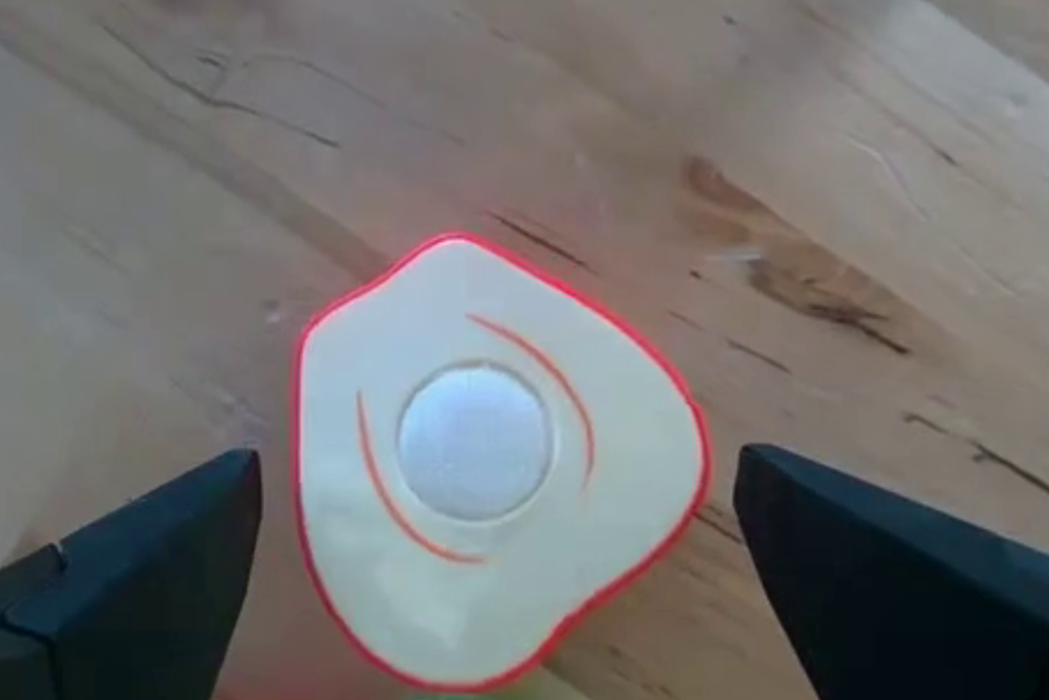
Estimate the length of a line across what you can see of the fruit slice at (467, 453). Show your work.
Actual size ~ 5.2 cm
Opposite edges: (337, 303), (597, 601)
Apparent size = sqrt((597 - 337)**2 + (601 - 303)**2) = 395 px
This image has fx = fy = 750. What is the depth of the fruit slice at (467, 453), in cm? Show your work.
Depth = focal length * actual size / apparent size = 750 * 5.2 / 395 = 9.9 cm
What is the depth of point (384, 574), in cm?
9.6
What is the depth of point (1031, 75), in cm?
12.5
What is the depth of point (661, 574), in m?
0.127
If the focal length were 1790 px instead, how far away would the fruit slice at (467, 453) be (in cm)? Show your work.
Depth = focal length * actual size / apparent size = 1790 * 5.2 / 395 = 23.6 cm
